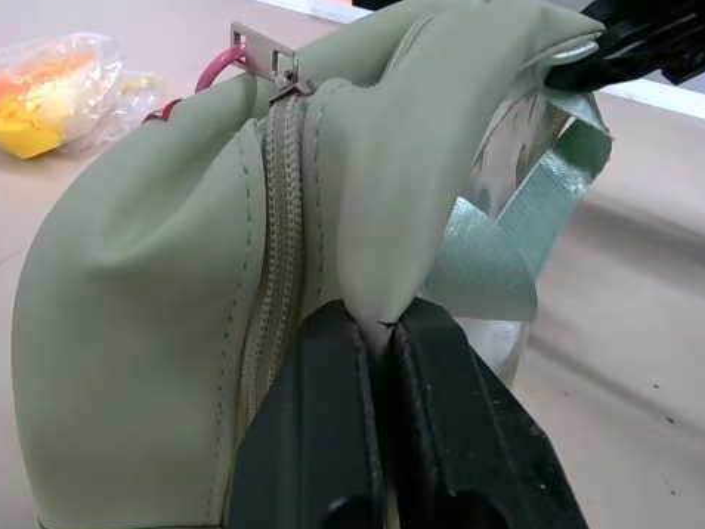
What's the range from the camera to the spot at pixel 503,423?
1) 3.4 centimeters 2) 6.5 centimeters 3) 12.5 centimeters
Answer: 2
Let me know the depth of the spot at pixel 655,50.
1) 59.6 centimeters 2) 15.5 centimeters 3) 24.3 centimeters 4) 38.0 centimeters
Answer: 3
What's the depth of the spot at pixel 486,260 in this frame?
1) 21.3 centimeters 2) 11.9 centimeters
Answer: 2
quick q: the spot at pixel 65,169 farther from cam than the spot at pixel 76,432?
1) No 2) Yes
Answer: 2
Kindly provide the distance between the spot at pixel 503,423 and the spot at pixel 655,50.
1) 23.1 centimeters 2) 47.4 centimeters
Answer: 1
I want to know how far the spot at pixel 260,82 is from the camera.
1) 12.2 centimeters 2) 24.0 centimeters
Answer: 1
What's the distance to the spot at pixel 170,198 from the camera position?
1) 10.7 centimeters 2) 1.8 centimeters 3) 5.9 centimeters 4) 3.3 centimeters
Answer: 1
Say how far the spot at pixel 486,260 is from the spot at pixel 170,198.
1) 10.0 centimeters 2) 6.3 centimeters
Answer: 2
